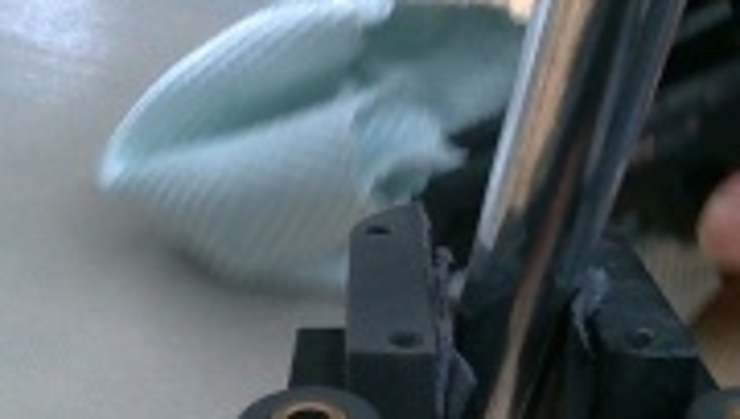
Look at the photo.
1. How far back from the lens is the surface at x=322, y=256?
20.6 cm or so.
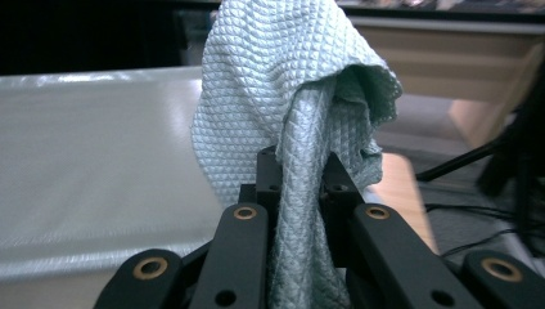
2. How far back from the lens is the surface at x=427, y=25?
132.4 cm or so.
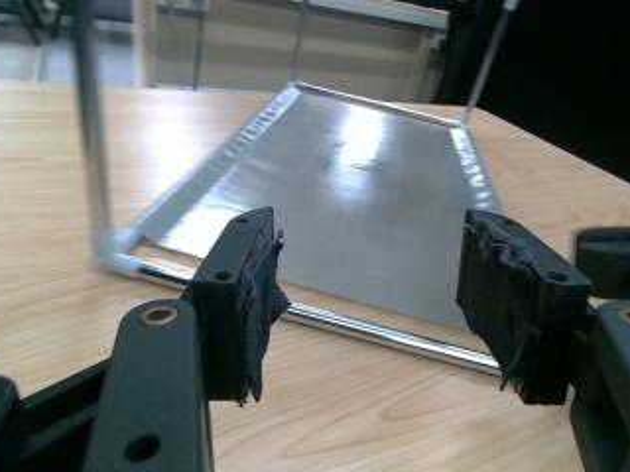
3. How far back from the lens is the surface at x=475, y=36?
152.2 cm or so.
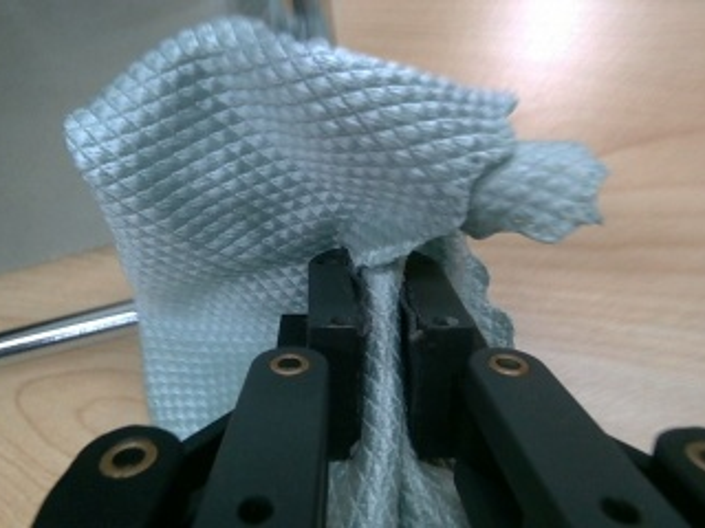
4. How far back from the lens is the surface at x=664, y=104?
16.0 cm or so.
